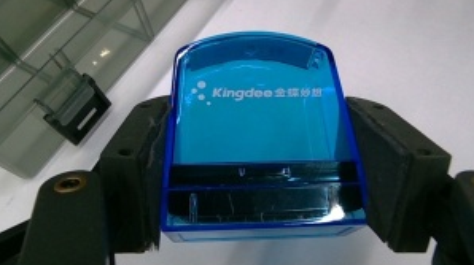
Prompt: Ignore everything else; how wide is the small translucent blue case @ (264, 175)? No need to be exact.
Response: 2 inches

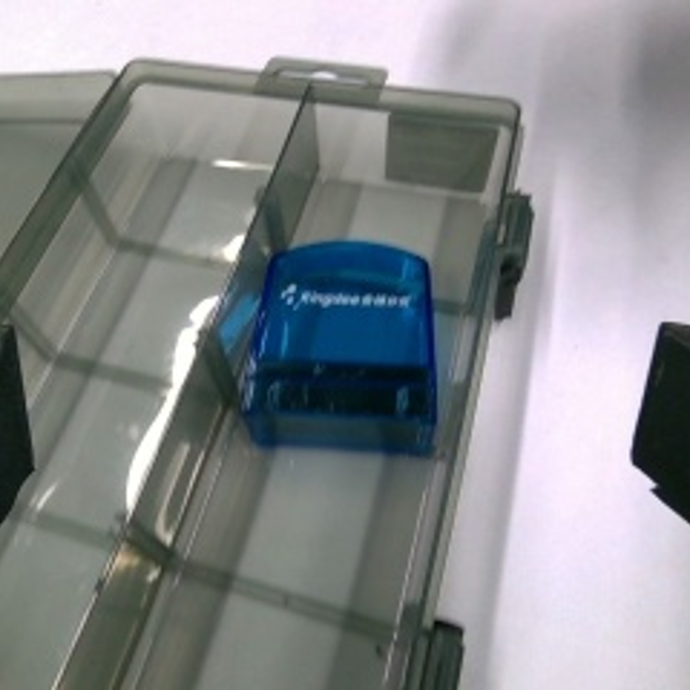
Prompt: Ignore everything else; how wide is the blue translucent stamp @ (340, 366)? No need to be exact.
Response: 2 inches

